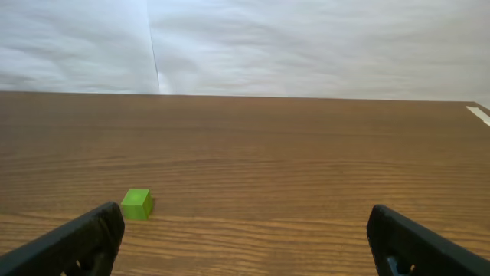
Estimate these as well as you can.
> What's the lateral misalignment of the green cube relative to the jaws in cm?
13.3 to the left
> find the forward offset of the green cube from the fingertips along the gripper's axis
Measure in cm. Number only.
15.4
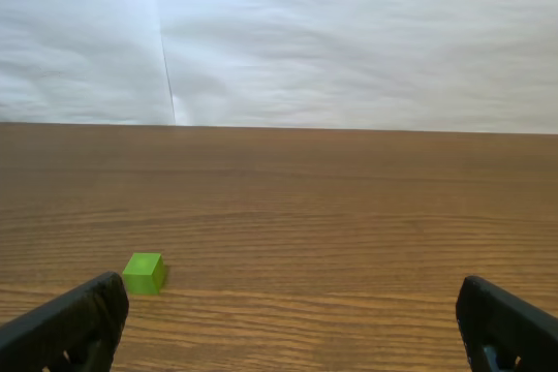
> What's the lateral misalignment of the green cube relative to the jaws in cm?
13.4 to the left
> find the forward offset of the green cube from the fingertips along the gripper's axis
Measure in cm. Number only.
15.4
